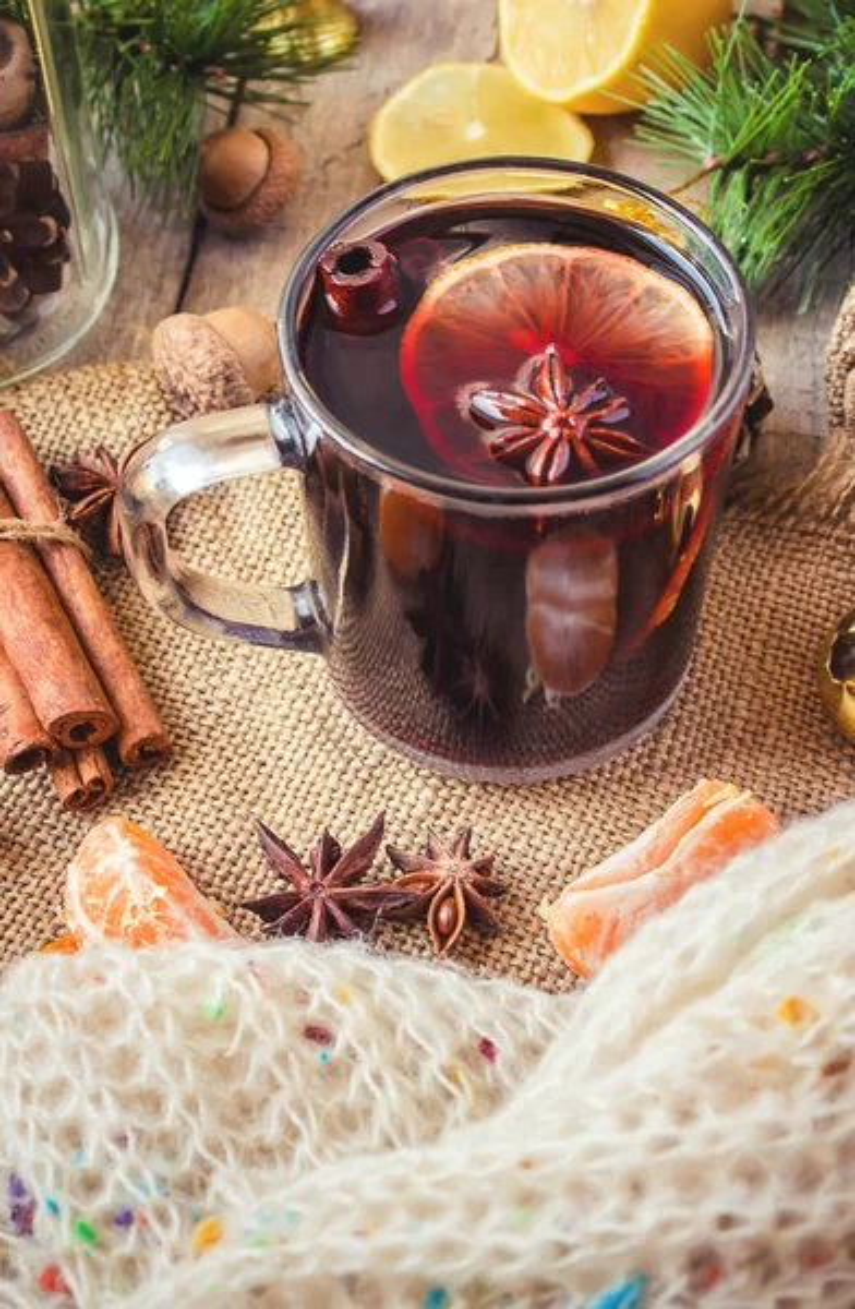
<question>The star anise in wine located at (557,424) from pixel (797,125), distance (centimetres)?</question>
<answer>Approximately 14.6 centimetres</answer>
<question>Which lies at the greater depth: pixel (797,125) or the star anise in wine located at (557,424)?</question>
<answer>Pixel (797,125)</answer>
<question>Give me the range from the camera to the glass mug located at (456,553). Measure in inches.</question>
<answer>Approximately 16.7 inches</answer>
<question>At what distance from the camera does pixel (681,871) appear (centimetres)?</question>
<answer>Approximately 44.3 centimetres</answer>
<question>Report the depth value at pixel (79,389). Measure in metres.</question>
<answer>Approximately 0.537 metres</answer>
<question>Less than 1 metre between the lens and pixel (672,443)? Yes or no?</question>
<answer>Yes</answer>
